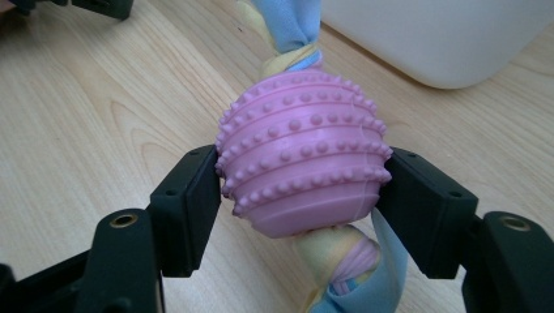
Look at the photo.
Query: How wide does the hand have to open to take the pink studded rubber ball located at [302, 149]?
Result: Approximately 2.1 inches.
